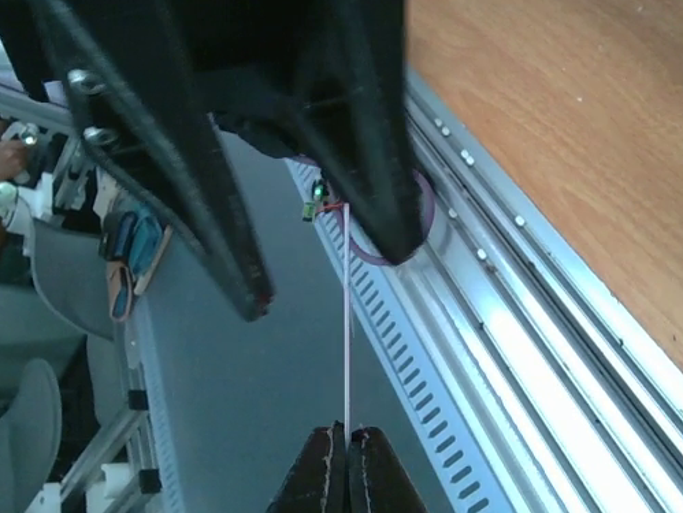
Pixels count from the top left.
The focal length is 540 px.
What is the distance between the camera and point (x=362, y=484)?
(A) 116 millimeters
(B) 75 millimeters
B

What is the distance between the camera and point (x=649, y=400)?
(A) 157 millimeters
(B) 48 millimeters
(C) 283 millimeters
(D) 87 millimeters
C

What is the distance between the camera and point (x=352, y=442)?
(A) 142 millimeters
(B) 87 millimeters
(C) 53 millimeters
B

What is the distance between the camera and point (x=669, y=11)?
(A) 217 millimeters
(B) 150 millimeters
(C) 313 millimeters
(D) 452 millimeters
C

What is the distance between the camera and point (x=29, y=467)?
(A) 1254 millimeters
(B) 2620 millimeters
A

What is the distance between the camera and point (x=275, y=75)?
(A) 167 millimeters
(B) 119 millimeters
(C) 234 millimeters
A

